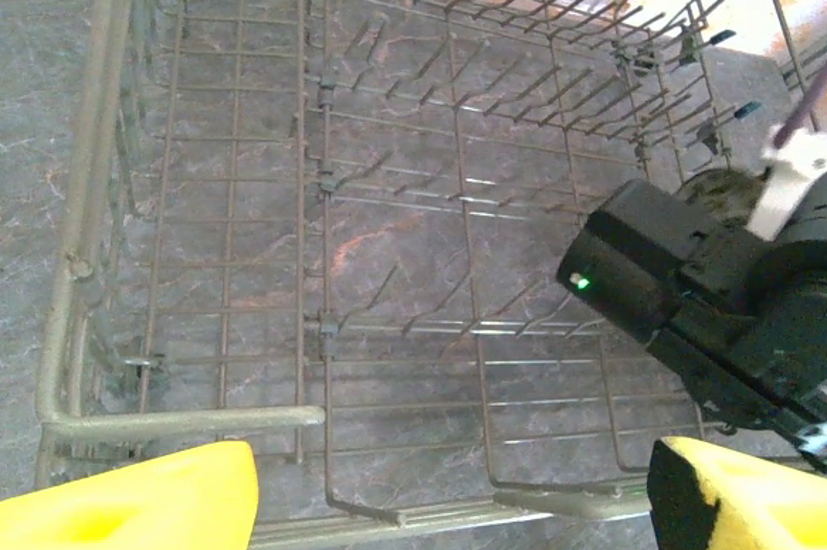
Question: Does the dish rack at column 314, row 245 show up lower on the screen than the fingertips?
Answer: No.

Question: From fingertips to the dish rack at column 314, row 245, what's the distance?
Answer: That's about 13.2 inches.

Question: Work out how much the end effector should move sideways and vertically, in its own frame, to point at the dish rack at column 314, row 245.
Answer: Go 4.0 inches to the left and 3.8 inches down.

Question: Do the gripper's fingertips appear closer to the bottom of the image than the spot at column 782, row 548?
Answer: No.

